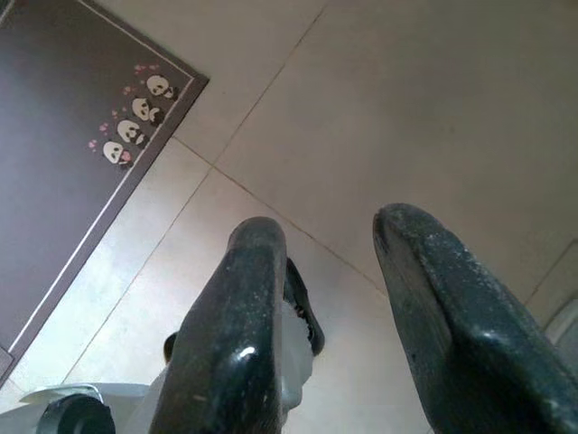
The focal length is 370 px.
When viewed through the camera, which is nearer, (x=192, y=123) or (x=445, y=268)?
(x=445, y=268)

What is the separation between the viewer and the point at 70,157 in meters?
0.722

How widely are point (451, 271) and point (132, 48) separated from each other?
0.802 metres

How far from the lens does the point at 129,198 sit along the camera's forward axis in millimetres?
699

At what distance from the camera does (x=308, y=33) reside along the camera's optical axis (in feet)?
2.216

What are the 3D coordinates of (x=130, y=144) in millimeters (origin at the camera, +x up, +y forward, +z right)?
(130, 699, -307)

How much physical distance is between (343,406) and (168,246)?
43.7 centimetres

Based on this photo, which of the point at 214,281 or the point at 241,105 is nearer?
the point at 214,281

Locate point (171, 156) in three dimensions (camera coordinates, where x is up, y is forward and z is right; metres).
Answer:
(0.105, 0.693, -0.225)

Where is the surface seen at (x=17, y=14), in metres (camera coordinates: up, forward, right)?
(0.406, 0.749, -0.561)

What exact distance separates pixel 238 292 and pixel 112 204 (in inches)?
28.26

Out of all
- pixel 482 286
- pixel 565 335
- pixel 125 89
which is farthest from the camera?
pixel 125 89

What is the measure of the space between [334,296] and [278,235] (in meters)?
0.594

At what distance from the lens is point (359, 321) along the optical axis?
654 millimetres

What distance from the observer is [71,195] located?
719mm

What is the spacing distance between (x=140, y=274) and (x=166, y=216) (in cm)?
12.1

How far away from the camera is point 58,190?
0.723 meters

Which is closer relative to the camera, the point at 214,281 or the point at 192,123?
the point at 214,281

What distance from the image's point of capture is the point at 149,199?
69.3 cm

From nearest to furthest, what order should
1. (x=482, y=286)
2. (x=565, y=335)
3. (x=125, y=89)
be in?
(x=482, y=286) → (x=565, y=335) → (x=125, y=89)

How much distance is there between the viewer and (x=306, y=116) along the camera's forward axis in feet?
2.214

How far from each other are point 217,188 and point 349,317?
0.341m

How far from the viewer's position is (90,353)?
0.696m
